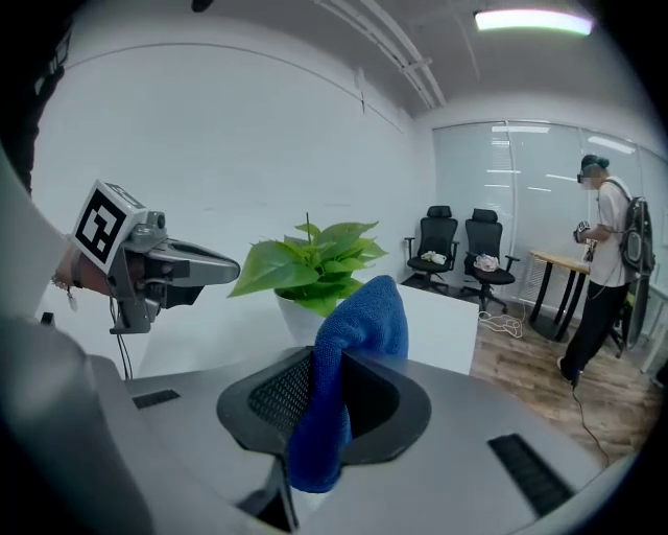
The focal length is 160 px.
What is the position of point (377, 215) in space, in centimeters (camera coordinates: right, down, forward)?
(42.8, -51.7, 143.1)

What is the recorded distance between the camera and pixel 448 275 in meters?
1.967

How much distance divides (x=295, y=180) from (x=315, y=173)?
157 millimetres

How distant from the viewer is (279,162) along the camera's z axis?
753 mm

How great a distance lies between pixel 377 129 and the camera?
3.997 ft

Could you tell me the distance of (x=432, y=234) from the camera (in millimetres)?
1883

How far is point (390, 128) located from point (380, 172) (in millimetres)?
681

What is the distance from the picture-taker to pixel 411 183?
6.003ft

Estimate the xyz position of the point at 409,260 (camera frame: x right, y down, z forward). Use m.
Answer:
(0.969, -0.115, 1.862)

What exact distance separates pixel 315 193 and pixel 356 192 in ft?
1.340

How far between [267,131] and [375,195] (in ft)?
3.364

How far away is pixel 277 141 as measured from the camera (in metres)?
0.712

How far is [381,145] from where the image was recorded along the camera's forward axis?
4.259 ft

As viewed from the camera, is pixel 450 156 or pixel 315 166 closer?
pixel 315 166

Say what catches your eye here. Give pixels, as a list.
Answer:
- cloth (362, 312)
- leaves (313, 261)

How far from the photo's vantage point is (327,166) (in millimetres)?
963

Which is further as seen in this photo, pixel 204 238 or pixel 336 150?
pixel 336 150

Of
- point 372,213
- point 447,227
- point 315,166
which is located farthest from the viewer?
point 447,227
